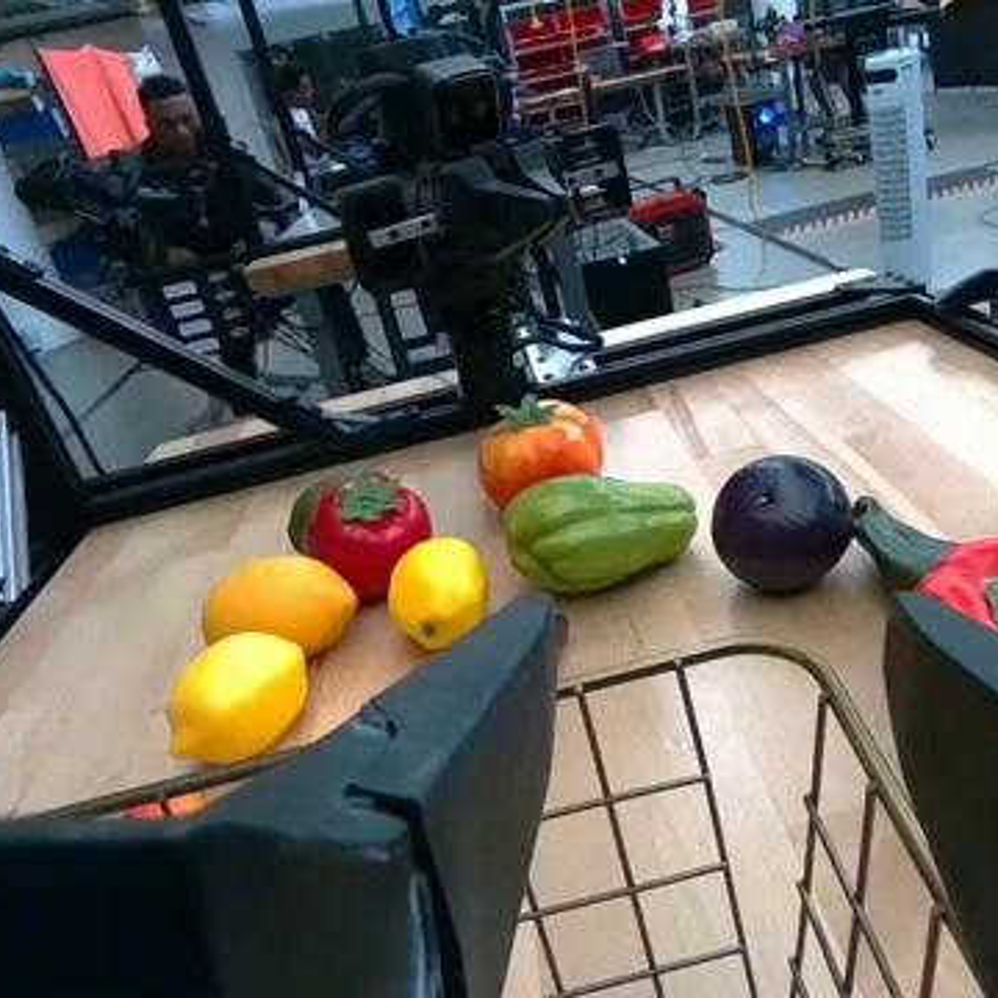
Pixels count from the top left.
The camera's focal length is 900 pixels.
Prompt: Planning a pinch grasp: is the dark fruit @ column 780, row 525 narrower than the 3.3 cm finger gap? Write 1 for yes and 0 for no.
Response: 0

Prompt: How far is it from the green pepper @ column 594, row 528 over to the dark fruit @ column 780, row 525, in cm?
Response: 9.2

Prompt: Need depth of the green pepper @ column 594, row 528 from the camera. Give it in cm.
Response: 44.7

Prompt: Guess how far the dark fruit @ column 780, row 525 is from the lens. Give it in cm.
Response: 42.5

